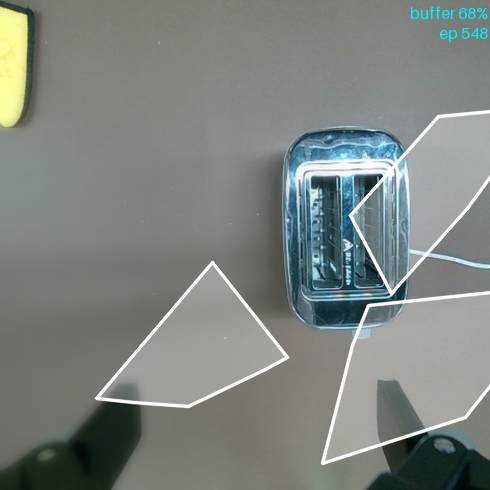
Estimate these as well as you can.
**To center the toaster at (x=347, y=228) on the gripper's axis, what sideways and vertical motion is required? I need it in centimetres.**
9 right / 4 up

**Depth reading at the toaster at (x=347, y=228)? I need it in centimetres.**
49

